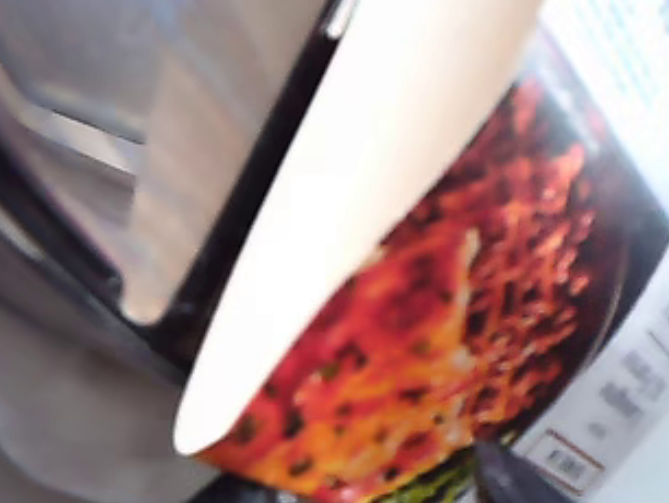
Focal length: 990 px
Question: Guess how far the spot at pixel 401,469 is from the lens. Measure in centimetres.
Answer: 12.7 centimetres

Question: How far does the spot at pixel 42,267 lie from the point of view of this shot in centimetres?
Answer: 10.9 centimetres

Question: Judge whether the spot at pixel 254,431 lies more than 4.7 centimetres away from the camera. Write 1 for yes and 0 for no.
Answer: 1

